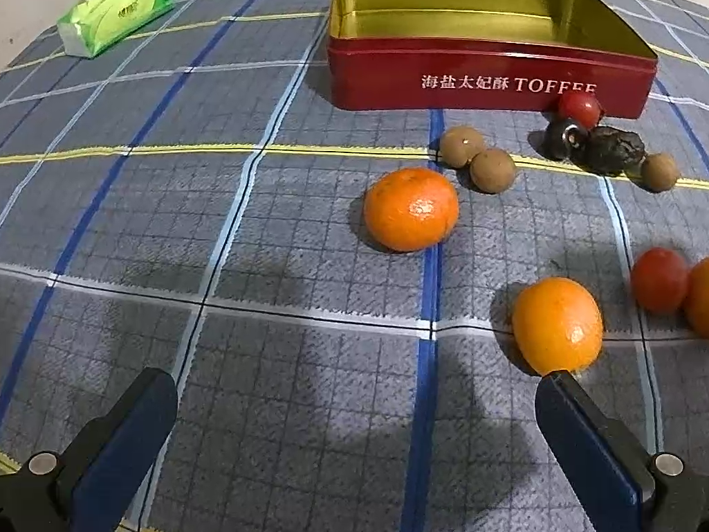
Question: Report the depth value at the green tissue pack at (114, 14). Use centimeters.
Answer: 38.8

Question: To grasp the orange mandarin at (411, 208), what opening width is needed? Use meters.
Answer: 0.043

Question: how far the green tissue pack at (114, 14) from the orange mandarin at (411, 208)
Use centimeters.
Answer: 45.4

